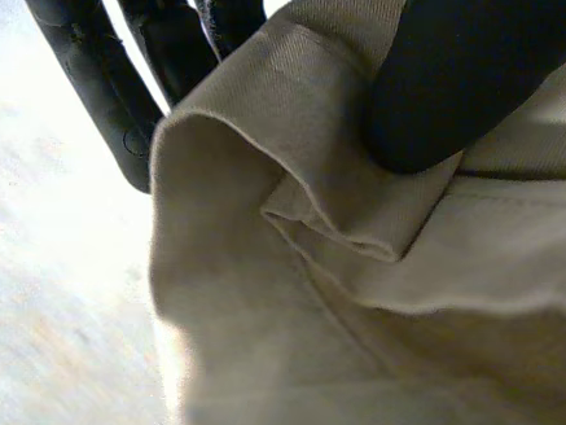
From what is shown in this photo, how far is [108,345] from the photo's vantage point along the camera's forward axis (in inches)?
26.00

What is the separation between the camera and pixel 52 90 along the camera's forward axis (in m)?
0.826

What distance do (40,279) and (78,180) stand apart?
0.497ft

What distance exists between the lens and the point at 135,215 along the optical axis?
0.730 meters

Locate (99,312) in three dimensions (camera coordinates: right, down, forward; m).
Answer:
(-0.241, 0.131, 0.677)

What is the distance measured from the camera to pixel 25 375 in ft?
2.139

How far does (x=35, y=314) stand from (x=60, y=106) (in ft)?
1.092

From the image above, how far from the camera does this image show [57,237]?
2.375ft

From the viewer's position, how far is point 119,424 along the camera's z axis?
2.040 ft

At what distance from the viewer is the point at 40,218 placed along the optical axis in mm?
737

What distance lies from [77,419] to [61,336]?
106mm

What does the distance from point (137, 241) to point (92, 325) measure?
0.404ft

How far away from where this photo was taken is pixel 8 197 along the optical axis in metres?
0.754

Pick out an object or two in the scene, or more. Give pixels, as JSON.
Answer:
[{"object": "shorts", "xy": [456, 297]}]

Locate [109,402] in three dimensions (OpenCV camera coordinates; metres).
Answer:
(-0.211, 0.230, 0.633)
